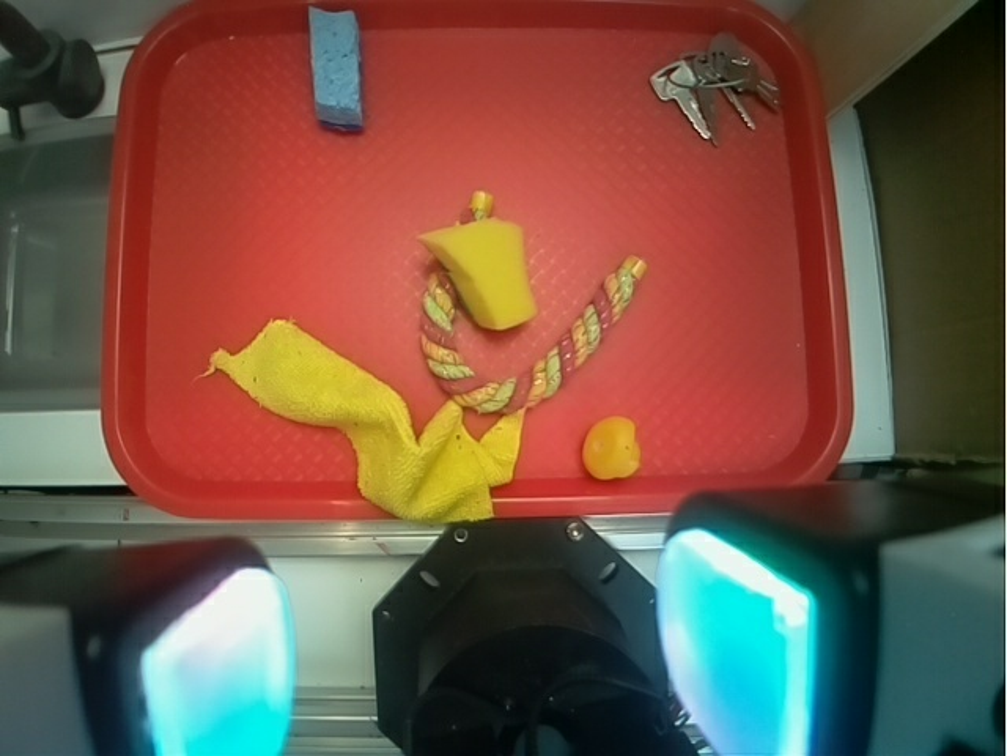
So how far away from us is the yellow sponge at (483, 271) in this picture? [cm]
25.0

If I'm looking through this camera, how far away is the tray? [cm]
28.8

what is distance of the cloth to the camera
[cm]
25.9

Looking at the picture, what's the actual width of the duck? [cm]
3.0

